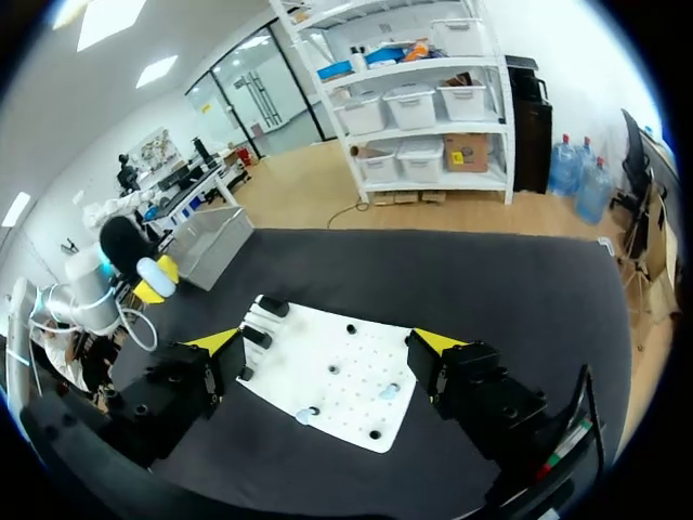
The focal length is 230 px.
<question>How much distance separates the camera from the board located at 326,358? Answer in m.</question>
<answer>The camera is 0.28 meters from the board located at 326,358.</answer>
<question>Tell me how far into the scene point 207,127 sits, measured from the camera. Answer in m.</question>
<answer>Point 207,127 sits about 3.76 meters away.</answer>
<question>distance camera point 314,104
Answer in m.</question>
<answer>It's roughly 3.04 meters from the lens.</answer>
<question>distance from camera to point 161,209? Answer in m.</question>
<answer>The depth is 1.59 meters.</answer>
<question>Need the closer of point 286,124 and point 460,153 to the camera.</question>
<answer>It looks like point 460,153 is nearer.</answer>
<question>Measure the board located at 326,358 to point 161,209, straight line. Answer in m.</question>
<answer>2.07 meters</answer>
